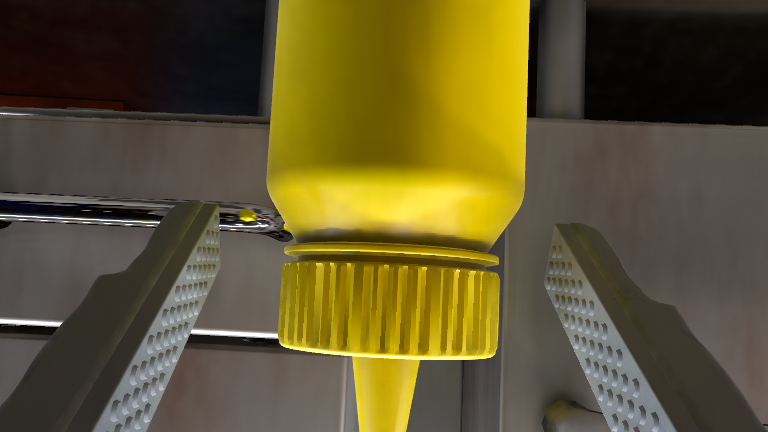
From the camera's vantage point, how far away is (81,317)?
0.114 meters

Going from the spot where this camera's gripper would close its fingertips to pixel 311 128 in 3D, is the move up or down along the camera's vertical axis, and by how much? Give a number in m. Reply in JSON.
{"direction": "up", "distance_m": 0.024}

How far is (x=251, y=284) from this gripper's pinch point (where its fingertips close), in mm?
114

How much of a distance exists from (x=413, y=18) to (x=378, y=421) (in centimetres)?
8.3

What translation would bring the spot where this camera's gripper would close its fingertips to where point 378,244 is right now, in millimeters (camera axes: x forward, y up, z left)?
(-34, 1, 1)

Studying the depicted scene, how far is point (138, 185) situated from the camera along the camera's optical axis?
274 millimetres

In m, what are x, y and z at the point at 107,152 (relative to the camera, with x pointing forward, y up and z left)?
(0.277, 0.025, 0.110)

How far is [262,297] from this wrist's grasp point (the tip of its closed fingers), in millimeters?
112

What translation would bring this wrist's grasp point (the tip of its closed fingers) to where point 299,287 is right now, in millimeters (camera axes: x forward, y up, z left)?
(-28, -8, 17)

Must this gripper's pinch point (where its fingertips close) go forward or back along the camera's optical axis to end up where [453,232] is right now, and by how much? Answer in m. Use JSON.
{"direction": "back", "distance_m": 0.030}

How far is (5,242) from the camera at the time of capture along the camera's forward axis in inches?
10.79

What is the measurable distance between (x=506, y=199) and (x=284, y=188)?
0.045 m

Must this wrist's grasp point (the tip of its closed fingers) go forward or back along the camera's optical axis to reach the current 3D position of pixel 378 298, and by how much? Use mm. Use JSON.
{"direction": "back", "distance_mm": 36}

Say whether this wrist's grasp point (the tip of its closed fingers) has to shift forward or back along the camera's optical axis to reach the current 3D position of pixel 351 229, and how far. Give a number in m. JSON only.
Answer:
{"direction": "back", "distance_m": 0.031}

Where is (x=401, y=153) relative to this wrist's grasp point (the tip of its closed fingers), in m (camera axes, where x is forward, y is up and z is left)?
(-0.038, 0.019, -0.003)

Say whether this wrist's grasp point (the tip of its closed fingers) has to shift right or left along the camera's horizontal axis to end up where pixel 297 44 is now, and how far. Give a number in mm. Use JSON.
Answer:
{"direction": "left", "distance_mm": 18}

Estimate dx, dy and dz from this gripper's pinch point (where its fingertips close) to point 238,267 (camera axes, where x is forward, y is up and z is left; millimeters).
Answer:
(100, -13, 56)

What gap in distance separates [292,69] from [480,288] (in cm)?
5.9

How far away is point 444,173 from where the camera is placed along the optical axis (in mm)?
132

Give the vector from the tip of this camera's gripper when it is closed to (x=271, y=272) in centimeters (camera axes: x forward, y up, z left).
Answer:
(10.0, -1.5, 4.4)
